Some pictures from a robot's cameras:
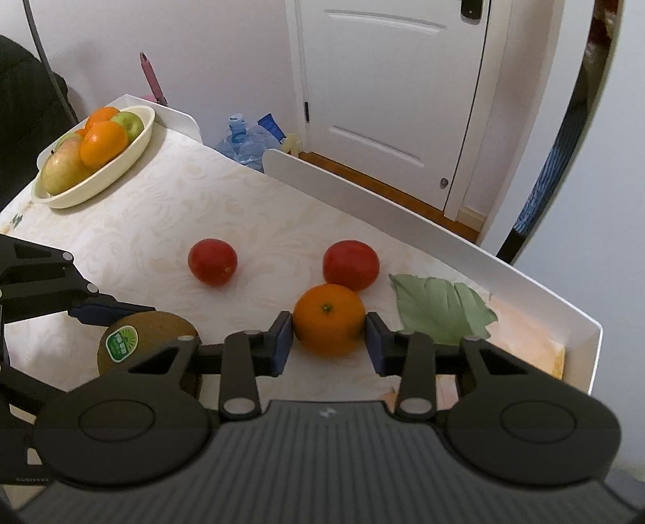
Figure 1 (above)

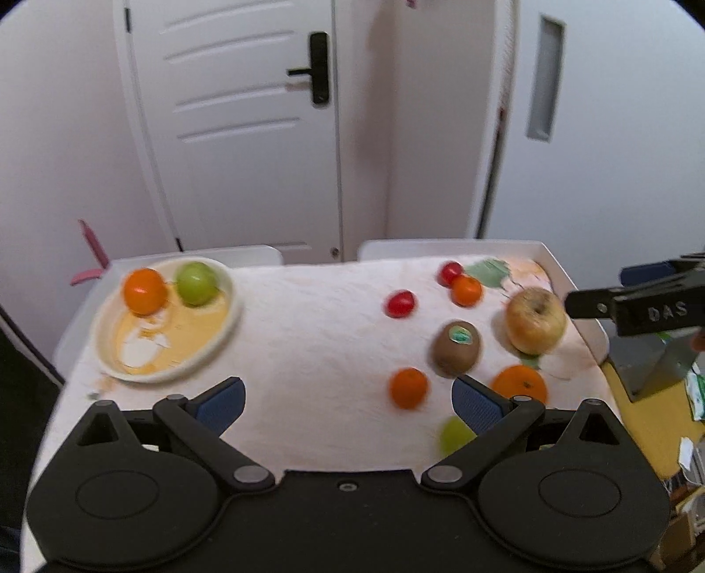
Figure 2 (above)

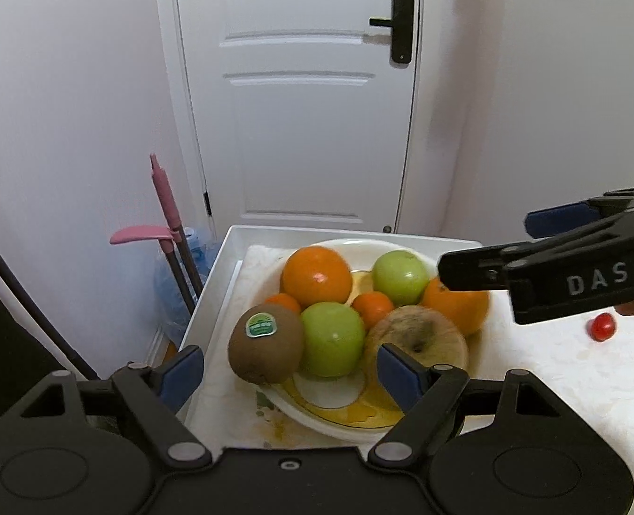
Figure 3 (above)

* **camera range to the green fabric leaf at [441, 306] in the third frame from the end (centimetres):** 16.5
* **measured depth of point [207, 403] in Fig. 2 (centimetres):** 10.5
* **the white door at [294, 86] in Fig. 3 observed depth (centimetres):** 105.6
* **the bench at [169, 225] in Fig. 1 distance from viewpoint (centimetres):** 22.7
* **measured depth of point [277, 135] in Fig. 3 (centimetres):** 117.7
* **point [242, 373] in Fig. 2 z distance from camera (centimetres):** 31.8
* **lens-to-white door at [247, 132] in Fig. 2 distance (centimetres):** 107.3
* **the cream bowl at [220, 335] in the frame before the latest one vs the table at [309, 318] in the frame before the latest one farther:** table
